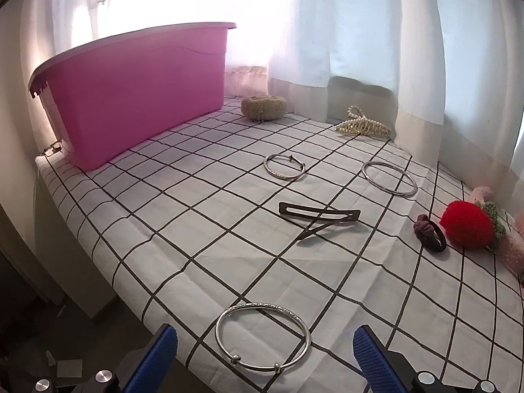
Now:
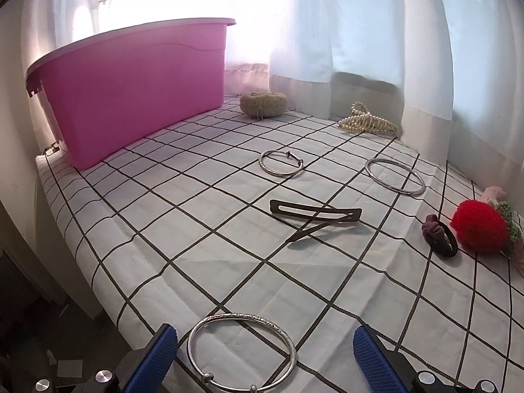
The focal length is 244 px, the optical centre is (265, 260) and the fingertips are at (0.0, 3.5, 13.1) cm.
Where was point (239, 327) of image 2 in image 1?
[259, 315]
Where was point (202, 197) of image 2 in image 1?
[215, 199]
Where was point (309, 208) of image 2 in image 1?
[313, 210]
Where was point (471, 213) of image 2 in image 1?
[458, 213]
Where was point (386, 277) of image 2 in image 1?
[383, 269]
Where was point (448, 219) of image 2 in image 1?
[437, 217]
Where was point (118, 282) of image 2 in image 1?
[142, 278]
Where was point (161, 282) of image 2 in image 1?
[184, 277]
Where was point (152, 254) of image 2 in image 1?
[173, 252]
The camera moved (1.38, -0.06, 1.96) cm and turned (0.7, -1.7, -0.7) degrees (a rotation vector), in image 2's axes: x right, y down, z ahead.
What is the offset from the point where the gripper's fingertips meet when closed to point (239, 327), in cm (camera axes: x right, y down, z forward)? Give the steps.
In image 1: (259, 315)
Lens distortion: small
Without the rotation = (259, 315) rotated by (-0.7, 1.7, 0.7) degrees = (266, 318)
Disparity in x = 266 - 239 = 27 px
Pixels from centre = 266 - 265 = 1 px
Depth = (focal length * move right - pixels from centre * move ahead) / disparity = (244 * 1.38 - 1 * 1.96) / 27 = (336.72 - 1.96) / 27 = 334.76 / 27 = 12.4 cm
Right of the camera = (x - centre x) * depth / focal length = (239 - 265) * 12.4 / 244 = -1.3 cm
Down from the camera = (y - centre y) * depth / focal length = (327 - 260) * 12.4 / 244 = 3.4 cm
From the fingertips = (right, down, depth) - fingertips = (-1.3, 3.4, 12.4) - (0.0, 3.5, 13.1) = (-1.3, -0.1, -0.7) cm
Between the fingers? yes
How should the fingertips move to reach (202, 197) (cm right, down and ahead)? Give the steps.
In image 1: (215, 199)
Lens distortion: small
Without the rotation = (215, 199) rotated by (-0.7, 1.7, 0.7) degrees = (223, 202)
Disparity in x = 223 - 202 = 21 px
Pixels from centre = 223 - 265 = -42 px
Depth = (focal length * move right - pixels from centre * move ahead) / disparity = (244 * 1.38 - (-42) * 1.96) / 21 = (336.72 - (-82.32)) / 21 = 419.04 / 21 = 20.0 cm
Right of the camera: about -5.4 cm
Down from the camera: about -5.5 cm
From the fingertips = (right, down, depth) - fingertips = (-5.4, -5.5, 20.0) - (0.0, 3.5, 13.1) = (-5.4, -9.0, 6.9) cm
Between the fingers? no
